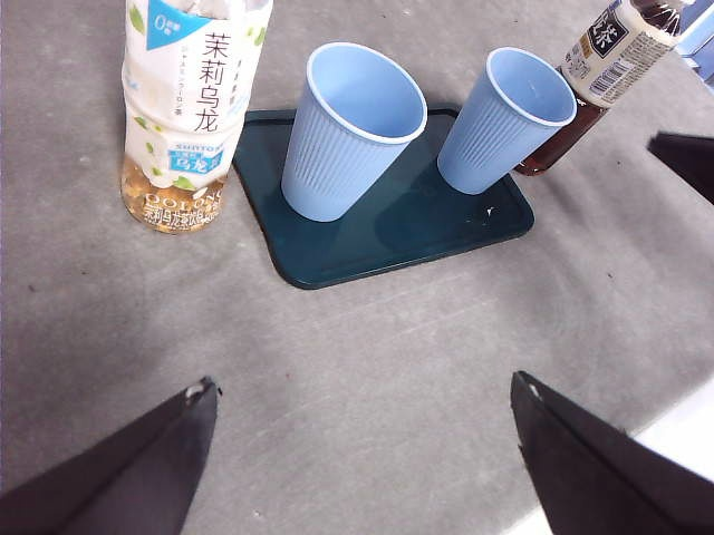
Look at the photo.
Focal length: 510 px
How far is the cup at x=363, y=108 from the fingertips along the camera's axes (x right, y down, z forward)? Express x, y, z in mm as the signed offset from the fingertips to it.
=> (-3, -146, 246)
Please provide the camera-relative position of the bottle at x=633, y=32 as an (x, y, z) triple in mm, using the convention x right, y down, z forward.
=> (208, -183, 395)
